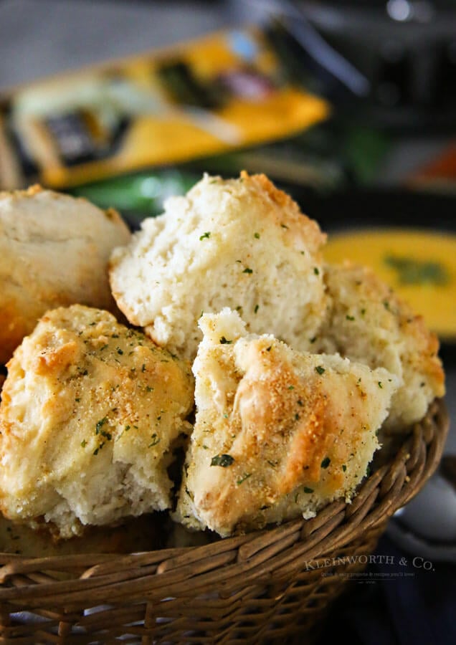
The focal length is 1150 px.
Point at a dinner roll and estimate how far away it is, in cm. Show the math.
Position in the image: (275, 429)
Opposite edges: (174, 517), (353, 362)
Span in the image = √((353 − 174)² + (517 − 362)²) = 237 px
Actual span ≈ 7.0 cm
Distance = focal length × actual span ÷ span in the image = 1150 × 7.0 ÷ 237 = 34.0 cm
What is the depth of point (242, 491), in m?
0.34
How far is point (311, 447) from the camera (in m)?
0.34
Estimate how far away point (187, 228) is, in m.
0.39
